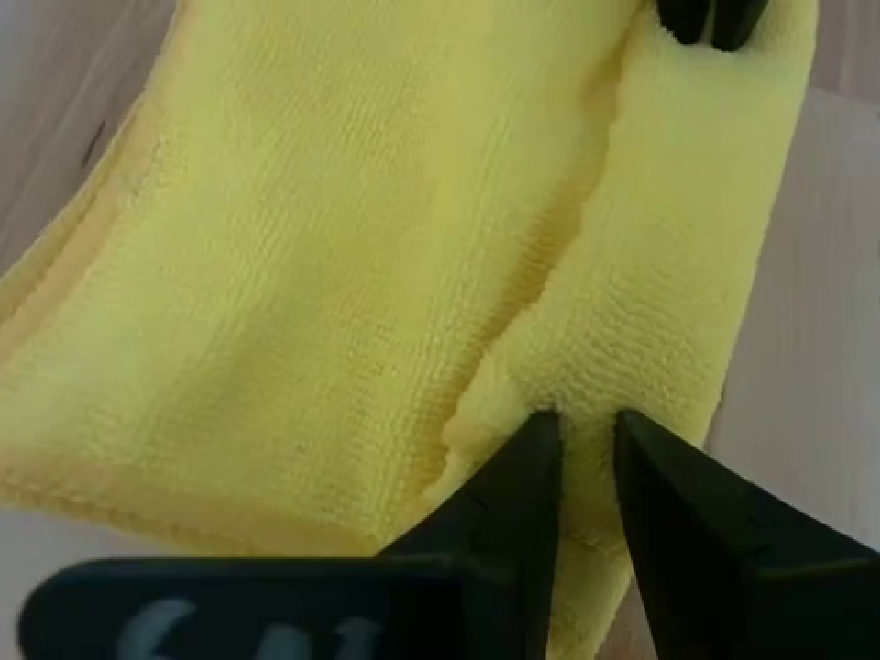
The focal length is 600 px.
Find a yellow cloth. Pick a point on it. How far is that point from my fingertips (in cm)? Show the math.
Where the fingertips would meet: pixel (581, 440), depth ≈ 11.0 cm
Yellow cloth: pixel (404, 237), depth ≈ 12.0 cm
Forward = object depth − fingertip depth = 12.0 − 11.0 = 1.0 cm
Right of the fingertips ≈ -3.5 cm
Down from the fingertips ≈ -3.9 cm
Straight-line distance = √(forward² + right² + down²) = √(1.0² + (-3.5)² + (-3.9)²) = 5.3 cm
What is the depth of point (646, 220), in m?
0.116
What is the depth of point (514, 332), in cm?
10.9
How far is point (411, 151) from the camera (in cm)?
12.5
